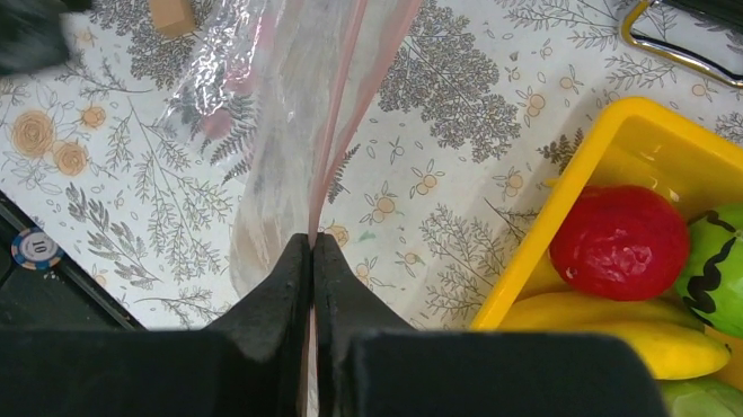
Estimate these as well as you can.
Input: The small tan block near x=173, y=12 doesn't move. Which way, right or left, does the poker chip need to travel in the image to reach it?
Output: right
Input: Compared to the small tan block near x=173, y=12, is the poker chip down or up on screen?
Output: down
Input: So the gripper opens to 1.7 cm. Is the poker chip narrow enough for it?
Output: no
